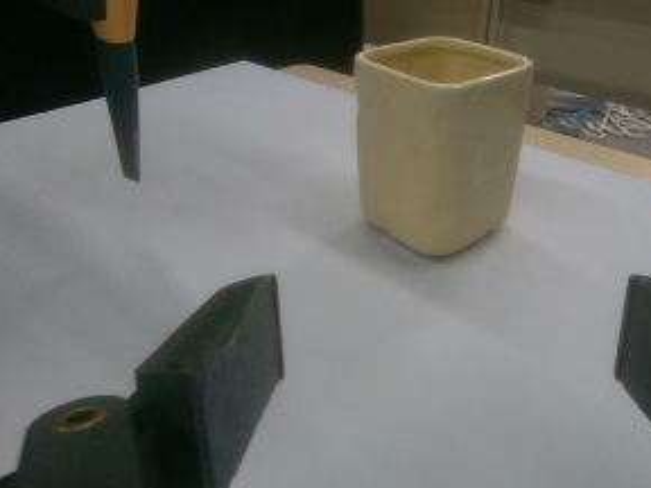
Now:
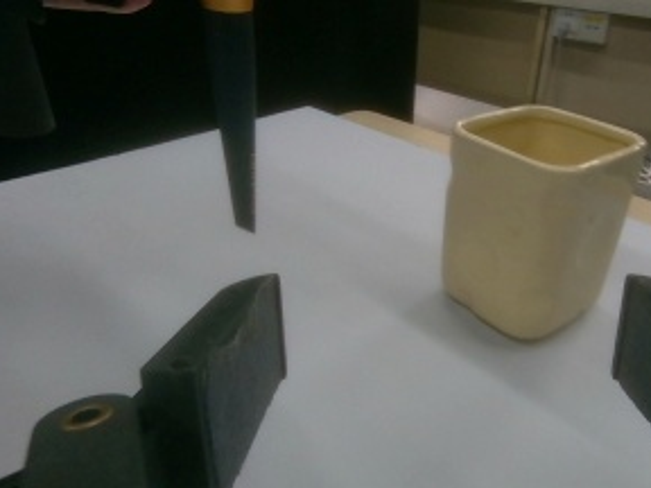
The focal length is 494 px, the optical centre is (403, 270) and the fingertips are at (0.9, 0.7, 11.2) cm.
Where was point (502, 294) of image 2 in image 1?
[412, 214]
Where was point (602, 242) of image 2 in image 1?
[499, 160]
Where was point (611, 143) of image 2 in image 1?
[502, 67]
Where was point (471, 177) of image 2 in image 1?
[371, 103]
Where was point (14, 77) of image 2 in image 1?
out of view
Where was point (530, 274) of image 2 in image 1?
[432, 191]
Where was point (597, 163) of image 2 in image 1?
[482, 81]
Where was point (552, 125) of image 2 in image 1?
[456, 55]
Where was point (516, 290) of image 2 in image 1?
[424, 209]
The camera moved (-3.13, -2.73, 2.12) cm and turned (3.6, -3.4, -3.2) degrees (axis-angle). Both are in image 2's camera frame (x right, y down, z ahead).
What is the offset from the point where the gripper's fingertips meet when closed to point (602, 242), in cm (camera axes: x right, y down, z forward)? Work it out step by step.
In image 1: (499, 160)
Lens distortion: small
Without the rotation = (499, 160) rotated by (-3.6, 3.4, 3.2) degrees = (534, 197)
Parallax in x = 534 − 602 = -68 px
Pixels from centre = 534 − 403 = 131 px
Depth = (focal length × move right − pixels from centre × move ahead) ÷ parallax = (494 × (-3.13) − 131 × 2.12) ÷ (-68) = (-1546.22 − 277.72) ÷ (-68) = -1823.94 ÷ (-68) = 26.8 cm
Right of the camera = (x − centre x) × depth ÷ focal length = (602 − 403) × 26.8 ÷ 494 = 10.8 cm
Down from the camera = (y − centre y) × depth ÷ focal length = (242 − 270) × 26.8 ÷ 494 = -1.5 cm
From the fingertips = (right, down, depth) − fingertips = (10.8, -1.5, 26.8) − (0.9, 0.7, 11.2) = (9.9, -2.2, 15.6) cm
If I closed now, would that point be between the fingertips? no
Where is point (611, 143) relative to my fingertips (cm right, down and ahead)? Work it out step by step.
In image 1: (502, 67)
Lens distortion: small
Without the rotation = (502, 67) rotated by (-3.6, 3.4, 3.2) degrees = (541, 106)
Parallax in x = 541 − 611 = -70 px
Pixels from centre = 541 − 403 = 138 px
Depth = (focal length × move right − pixels from centre × move ahead) ÷ parallax = (494 × (-3.13) − 138 × 2.12) ÷ (-70) = (-1546.22 − 292.56) ÷ (-70) = -1838.78 ÷ (-70) = 26.3 cm
Right of the camera = (x − centre x) × depth ÷ focal length = (611 − 403) × 26.3 ÷ 494 = 11.1 cm
Down from the camera = (y − centre y) × depth ÷ focal length = (143 − 270) × 26.3 ÷ 494 = -6.8 cm
From the fingertips = (right, down, depth) − fingertips = (11.1, -6.8, 26.3) − (0.9, 0.7, 11.2) = (10.2, -7.5, 15.1) cm
If I closed now, would that point be between the fingertips? no
